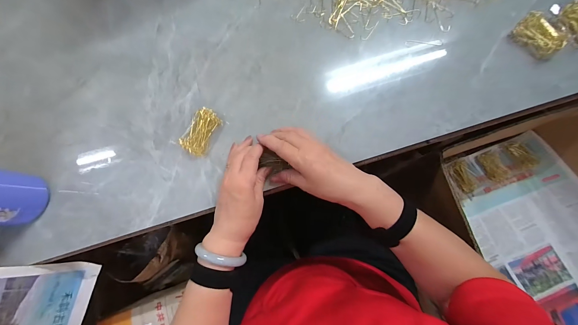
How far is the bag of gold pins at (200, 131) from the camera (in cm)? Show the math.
Edge pixels: (214, 111), (188, 152)
Actual size: about 7.4 cm
Size in the image = sqrt((214 - 188)^2 + (152 - 111)^2) = 49 px
Focal length: about 250 px
Distance from the camera = focal length * actual size / size in the image = 250 * 7.4 / 49 = 37.8 cm
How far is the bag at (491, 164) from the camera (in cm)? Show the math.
Edge pixels: (483, 152), (503, 181)
Actual size: about 8.4 cm
Size in the image = sqrt((503 - 483)^2 + (181 - 152)^2) = 35 px
Distance from the camera = focal length * actual size / size in the image = 250 * 8.4 / 35 = 60.0 cm
